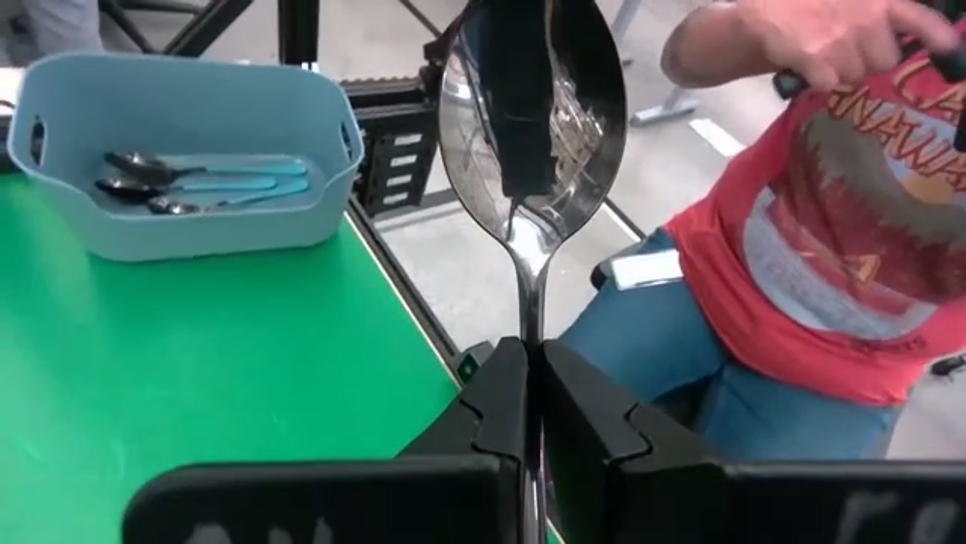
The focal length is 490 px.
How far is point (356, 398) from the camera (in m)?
0.45
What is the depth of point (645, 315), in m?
0.79
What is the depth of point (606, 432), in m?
0.07
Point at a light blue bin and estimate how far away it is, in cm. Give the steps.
Location: (153, 105)
Edge pixels: (185, 59), (185, 256)
Size in pixels = 256 - 59 = 197 px
True size ~ 20.2 cm
Depth = focal length * true size / size in pixels = 490 * 20.2 / 197 = 50.2 cm
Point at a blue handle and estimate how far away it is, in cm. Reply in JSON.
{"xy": [276, 168], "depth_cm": 58.6}
